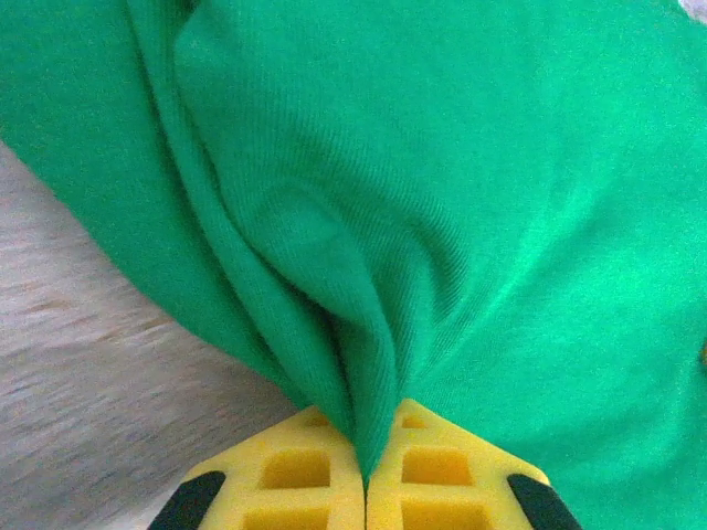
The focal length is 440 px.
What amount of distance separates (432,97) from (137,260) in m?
0.07

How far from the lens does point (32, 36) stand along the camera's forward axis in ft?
0.23

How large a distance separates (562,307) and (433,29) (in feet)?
0.28

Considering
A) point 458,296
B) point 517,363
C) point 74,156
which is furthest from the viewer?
point 517,363

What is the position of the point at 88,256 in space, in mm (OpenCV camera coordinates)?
(-49, -2, 78)

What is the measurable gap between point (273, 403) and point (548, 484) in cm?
6.0

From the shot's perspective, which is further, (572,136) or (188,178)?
(572,136)

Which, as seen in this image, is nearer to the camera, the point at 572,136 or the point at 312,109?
the point at 312,109

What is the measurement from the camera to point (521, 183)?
4.64 inches

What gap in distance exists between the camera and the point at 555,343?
12.7 cm

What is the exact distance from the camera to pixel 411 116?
0.10 meters

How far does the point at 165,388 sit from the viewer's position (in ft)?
0.28

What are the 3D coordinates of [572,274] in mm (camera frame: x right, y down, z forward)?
(64, 3, 129)

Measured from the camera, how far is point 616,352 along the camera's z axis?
0.14 meters

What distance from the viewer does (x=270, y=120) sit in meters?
0.08

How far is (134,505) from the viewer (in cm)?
8.6

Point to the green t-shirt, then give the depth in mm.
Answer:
(442, 199), 95 mm

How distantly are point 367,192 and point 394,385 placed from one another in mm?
37
